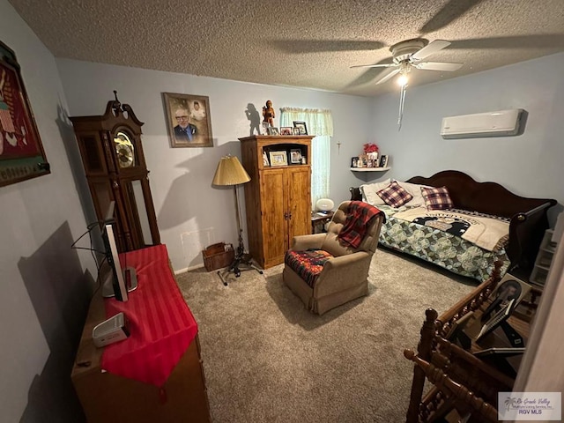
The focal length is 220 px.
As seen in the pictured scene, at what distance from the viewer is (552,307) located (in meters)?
0.41

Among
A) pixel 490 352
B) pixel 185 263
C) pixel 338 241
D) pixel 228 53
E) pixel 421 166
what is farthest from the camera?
pixel 421 166

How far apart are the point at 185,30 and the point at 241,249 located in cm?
234

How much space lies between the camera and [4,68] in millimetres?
1020

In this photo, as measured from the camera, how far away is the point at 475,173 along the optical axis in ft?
10.6

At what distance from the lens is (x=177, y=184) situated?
8.91 ft

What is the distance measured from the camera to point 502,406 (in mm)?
667

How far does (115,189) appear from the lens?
1.83 m

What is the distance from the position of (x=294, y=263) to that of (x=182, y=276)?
5.06 ft

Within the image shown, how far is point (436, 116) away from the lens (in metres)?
3.48

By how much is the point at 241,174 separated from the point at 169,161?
88cm

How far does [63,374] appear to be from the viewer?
1.09 m

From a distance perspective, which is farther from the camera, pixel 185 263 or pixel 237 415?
pixel 185 263

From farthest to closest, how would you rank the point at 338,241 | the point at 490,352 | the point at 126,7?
the point at 338,241 > the point at 126,7 > the point at 490,352

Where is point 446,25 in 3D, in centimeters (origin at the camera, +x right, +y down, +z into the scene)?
(125, -141, 168)

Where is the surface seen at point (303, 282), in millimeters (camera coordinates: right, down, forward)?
(212, 696, 2168)

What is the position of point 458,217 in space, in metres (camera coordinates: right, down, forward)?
(2.37, 0.08, 2.96)

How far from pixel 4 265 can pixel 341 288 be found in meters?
2.15

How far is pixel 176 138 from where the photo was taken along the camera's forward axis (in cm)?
261

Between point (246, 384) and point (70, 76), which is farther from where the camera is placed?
point (70, 76)

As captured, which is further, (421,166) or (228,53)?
(421,166)

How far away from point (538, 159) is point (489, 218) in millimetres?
861

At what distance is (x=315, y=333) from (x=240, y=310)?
0.77 meters
